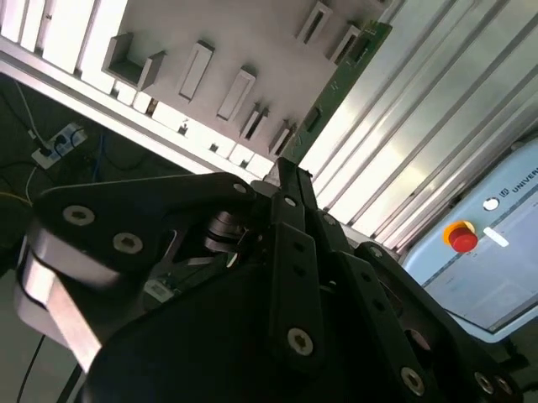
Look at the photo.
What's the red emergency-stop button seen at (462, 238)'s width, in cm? 3.0
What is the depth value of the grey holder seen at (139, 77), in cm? 31.7
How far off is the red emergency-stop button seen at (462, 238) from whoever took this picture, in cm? 38.0
